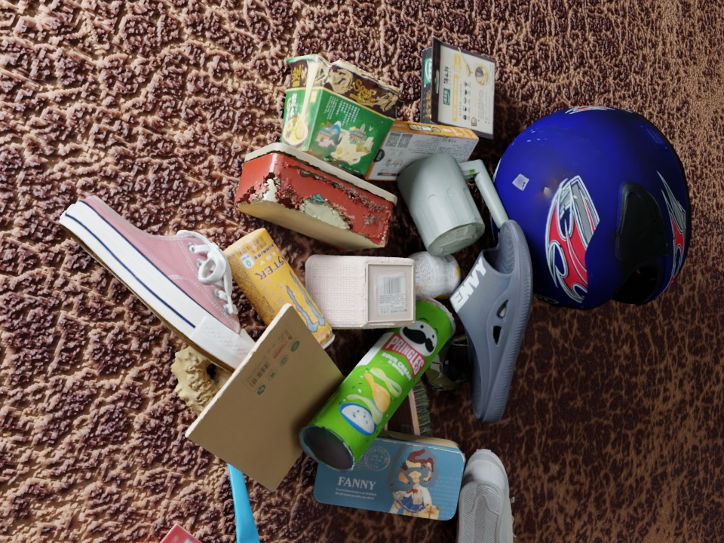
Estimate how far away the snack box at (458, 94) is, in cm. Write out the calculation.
Edge pixels: (433, 38), (492, 138)
Physical size ≈ 15.7 cm
Apparent size = √((492 − 433)² + (138 − 38)²) = 116 px
Focal length ≈ 690 px
Depth = focal length × physical size ÷ apparent size = 690 × 15.7 ÷ 116 = 93.4 cm
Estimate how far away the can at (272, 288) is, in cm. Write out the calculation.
Edge pixels: (248, 233), (324, 348)
Physical size ≈ 15.0 cm
Apparent size = √((324 − 248)² + (348 − 233)²) = 138 px
Depth = focal length × physical size ÷ apparent size = 690 × 15.0 ÷ 138 = 75.0 cm
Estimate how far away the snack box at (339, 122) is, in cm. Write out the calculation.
Edge pixels: (286, 62), (397, 113)
Physical size ≈ 13.9 cm
Apparent size = √((397 − 286)² + (113 − 62)²) = 122 px
Depth = focal length × physical size ÷ apparent size = 690 × 13.9 ÷ 122 = 78.6 cm
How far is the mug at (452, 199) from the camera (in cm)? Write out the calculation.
Edge pixels: (427, 156), (468, 246)
Physical size ≈ 12.6 cm
Apparent size = √((468 − 427)² + (246 − 156)²) = 99 px
Depth = focal length × physical size ÷ apparent size = 690 × 12.6 ÷ 99 = 87.8 cm
